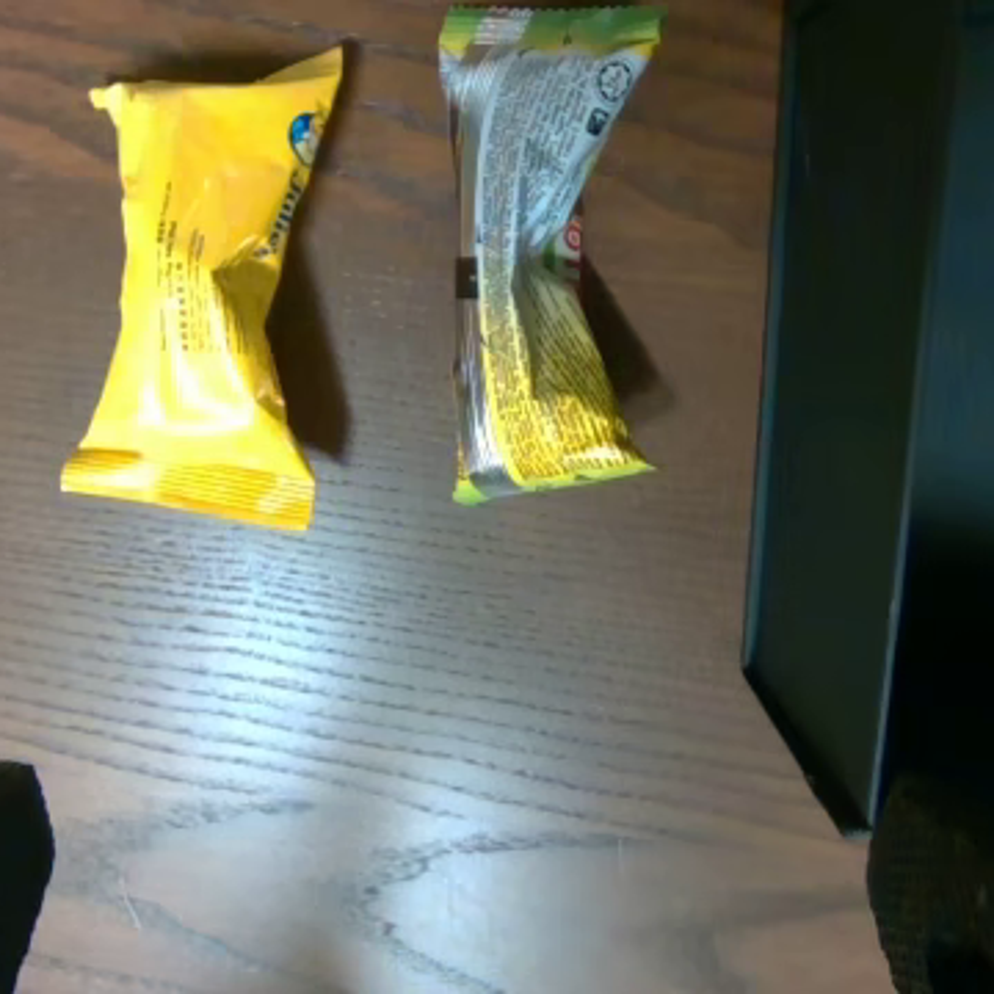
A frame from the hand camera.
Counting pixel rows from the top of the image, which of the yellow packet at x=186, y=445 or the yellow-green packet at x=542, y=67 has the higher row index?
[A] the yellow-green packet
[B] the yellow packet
[B]
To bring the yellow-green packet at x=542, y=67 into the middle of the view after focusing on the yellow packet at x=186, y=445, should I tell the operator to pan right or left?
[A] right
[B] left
[A]
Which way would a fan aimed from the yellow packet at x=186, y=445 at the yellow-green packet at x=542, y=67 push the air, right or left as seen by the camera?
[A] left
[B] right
[B]
